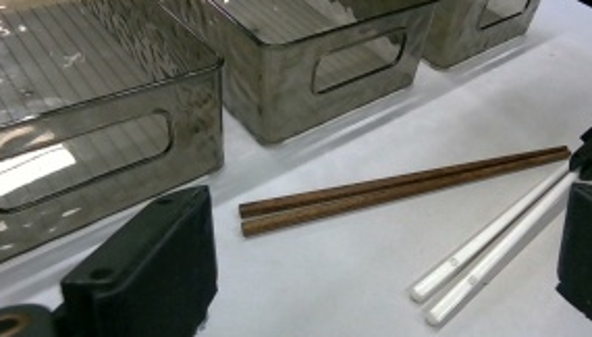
Q: Please report how much more distance separates the camera from pixel (453,28) than from pixel (11,163). Tell me briefly.
A: Estimated 3.2 in.
Q: Quick one: depth of pixel (256,161)? Tell me briefly.
A: Roughly 11.7 in.
Q: Determine the distance from pixel (453,28) to pixel (260,119). Tell me briefly.
A: About 7.3 in apart.
Q: Depth to pixel (439,310), please. Tell me briefly.
A: It's roughly 9.0 in from the lens.
Q: In terms of depth, which comes first from the camera: pixel (260,119) or pixel (75,125)? Tell me briefly.
A: Pixel (75,125) is closest.
Q: Please report the distance between the lens and pixel (227,213). Tell me briefly.
A: About 10.5 in from the camera.
